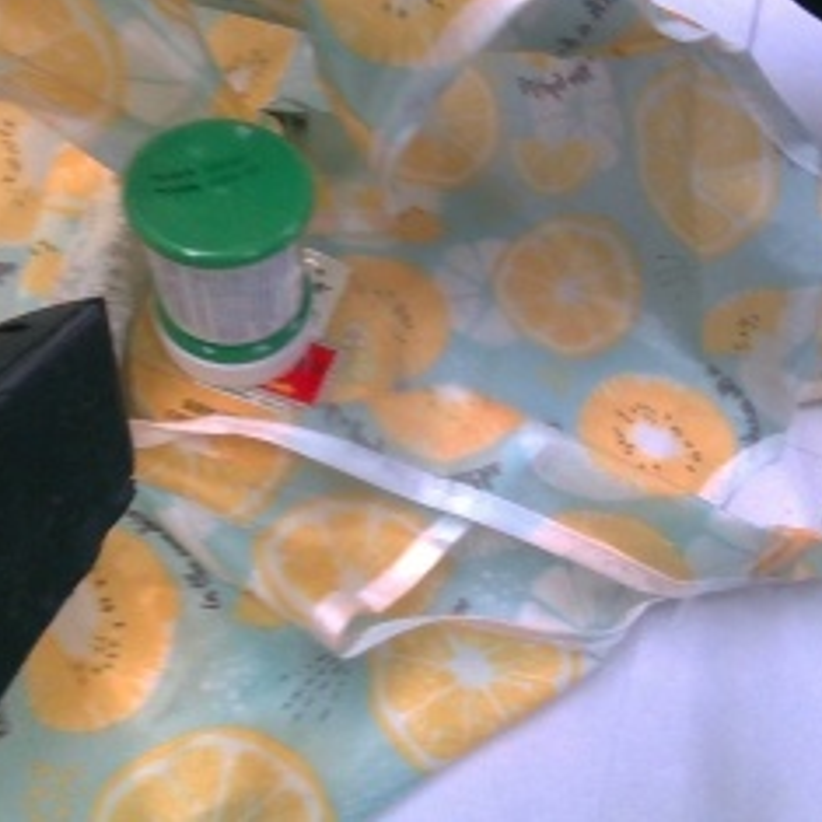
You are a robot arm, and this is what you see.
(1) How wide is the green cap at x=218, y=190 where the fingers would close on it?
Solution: 3.8 cm
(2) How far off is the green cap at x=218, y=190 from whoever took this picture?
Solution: 16.0 cm
